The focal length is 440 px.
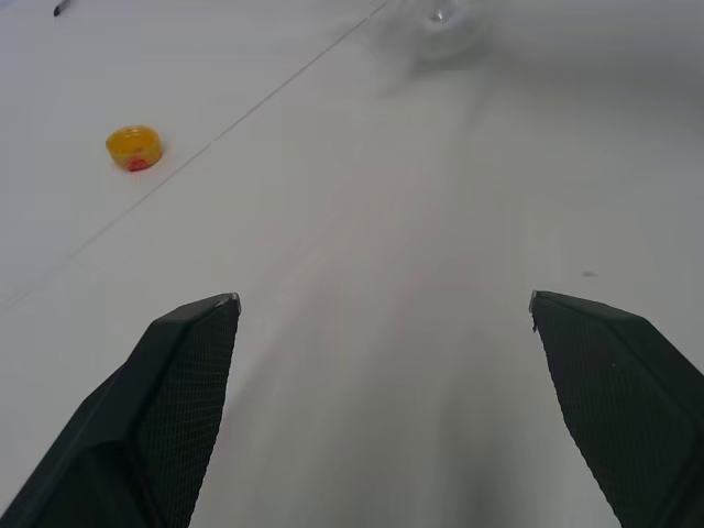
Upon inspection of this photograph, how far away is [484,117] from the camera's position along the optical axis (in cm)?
25.9

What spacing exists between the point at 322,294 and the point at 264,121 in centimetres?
14.4

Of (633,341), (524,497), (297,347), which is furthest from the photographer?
(297,347)

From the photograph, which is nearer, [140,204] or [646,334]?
[646,334]

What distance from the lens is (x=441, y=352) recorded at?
0.165 m

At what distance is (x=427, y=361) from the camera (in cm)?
16.4

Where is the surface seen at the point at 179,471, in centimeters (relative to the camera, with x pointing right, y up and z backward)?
(-2.7, -3.2, -6.7)

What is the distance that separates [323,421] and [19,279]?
174 millimetres

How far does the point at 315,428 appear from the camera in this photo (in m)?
0.151

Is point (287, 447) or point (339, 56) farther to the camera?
point (339, 56)

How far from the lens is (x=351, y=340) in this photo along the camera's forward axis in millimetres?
176

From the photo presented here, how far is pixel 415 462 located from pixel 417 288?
0.073m

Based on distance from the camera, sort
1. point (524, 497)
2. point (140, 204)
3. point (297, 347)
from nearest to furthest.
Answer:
point (524, 497), point (297, 347), point (140, 204)

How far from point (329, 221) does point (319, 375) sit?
0.083 metres

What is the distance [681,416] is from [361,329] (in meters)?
0.128

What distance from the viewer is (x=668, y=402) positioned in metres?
0.060

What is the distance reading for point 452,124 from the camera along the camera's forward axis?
10.15 inches

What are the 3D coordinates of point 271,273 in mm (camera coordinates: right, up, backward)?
(-37, -3, -202)

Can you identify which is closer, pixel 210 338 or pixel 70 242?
pixel 210 338

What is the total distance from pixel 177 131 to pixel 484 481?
265mm

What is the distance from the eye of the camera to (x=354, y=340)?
17.6 cm

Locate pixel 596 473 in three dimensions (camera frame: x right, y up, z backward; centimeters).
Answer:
(4.4, -3.7, -7.6)

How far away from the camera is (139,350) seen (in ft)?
0.229
